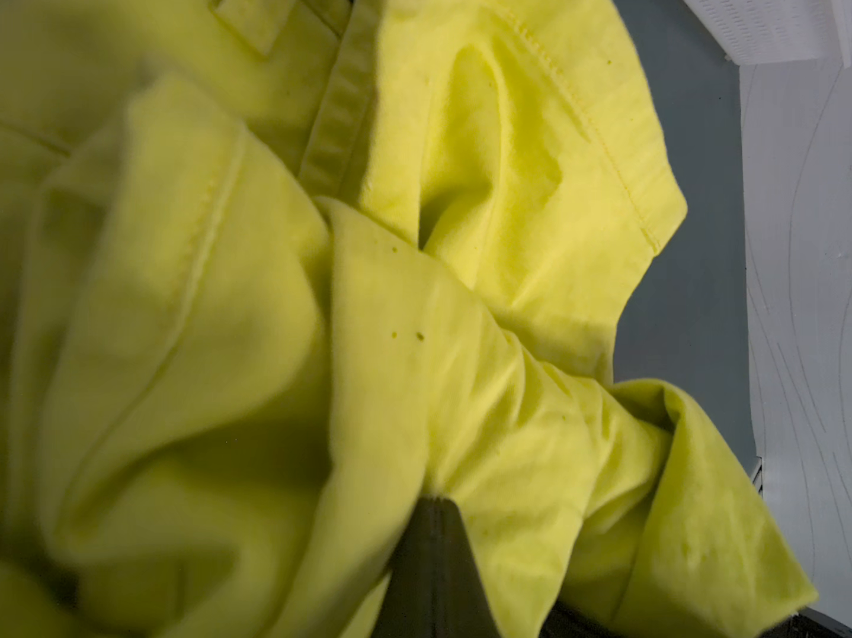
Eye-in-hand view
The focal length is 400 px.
> Say the move that gets the fingers lined up with the fabric located at (460, 431).
right: 0.7 centimeters, up: 1.3 centimeters
> How far should I advance the hand so its fingertips are level with the fabric located at (460, 431)?
1.7 centimeters
